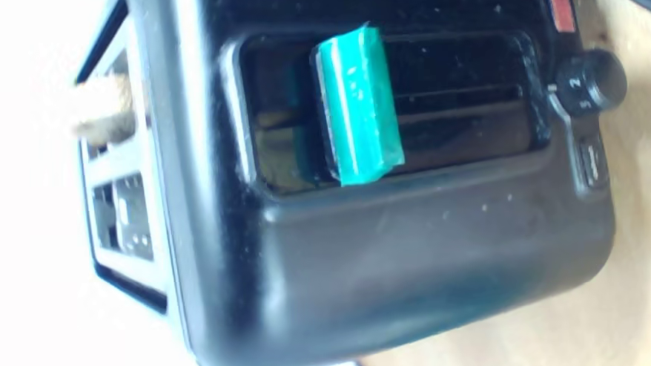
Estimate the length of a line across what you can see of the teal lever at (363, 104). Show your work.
Physical span ≈ 2.8 cm
Edge pixels: (322, 112), (393, 99)
Span in pixels = √((393 − 322)² + (112 − 99)²) = 72 px
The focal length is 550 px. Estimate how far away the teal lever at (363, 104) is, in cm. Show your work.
Depth = focal length × physical span / span in pixels = 550 × 2.8 / 72 = 21.4 cm
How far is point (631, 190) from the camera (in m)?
0.307
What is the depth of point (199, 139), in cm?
20.5
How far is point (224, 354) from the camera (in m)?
0.209
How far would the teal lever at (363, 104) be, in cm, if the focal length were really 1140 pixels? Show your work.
Depth = focal length × physical span / span in pixels = 1140 × 2.8 / 72 = 44.3 cm
